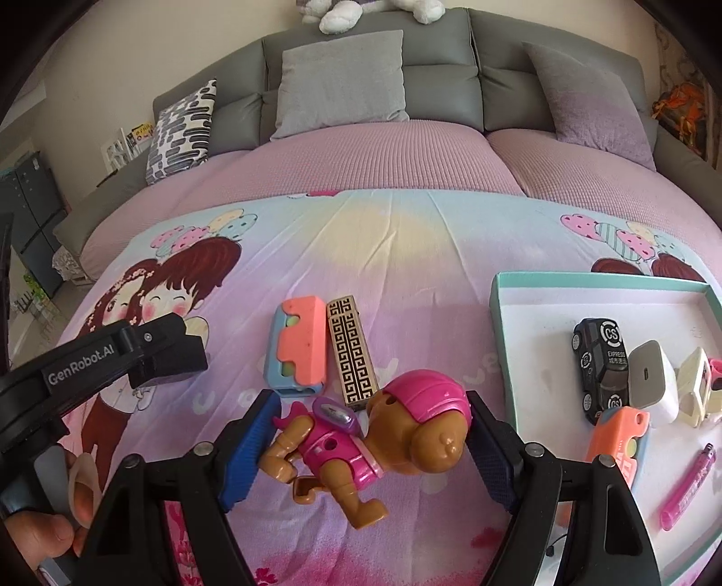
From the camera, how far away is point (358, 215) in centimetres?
28.7

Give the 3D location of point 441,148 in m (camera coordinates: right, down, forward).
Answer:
(0.141, -0.323, 0.440)

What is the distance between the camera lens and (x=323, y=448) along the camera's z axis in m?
0.084

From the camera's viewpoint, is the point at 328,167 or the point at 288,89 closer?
the point at 328,167

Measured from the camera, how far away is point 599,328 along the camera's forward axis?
0.417 feet

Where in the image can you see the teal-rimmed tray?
[501,343]

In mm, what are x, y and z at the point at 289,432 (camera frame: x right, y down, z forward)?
(-26, 39, 86)

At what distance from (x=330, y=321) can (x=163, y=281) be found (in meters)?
0.243

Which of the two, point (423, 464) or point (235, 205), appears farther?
point (235, 205)

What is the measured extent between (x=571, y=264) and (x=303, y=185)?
38.8 cm

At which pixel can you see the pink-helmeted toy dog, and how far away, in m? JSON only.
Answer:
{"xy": [370, 435], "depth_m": 0.088}

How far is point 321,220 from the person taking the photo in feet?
0.956

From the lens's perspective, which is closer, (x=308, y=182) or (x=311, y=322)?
(x=311, y=322)

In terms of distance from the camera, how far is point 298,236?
27.7cm

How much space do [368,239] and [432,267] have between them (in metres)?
0.071

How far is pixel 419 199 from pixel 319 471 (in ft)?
0.975

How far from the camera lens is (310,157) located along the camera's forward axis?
482 mm

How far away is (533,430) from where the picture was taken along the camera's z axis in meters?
0.127

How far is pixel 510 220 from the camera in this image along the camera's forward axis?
252 mm
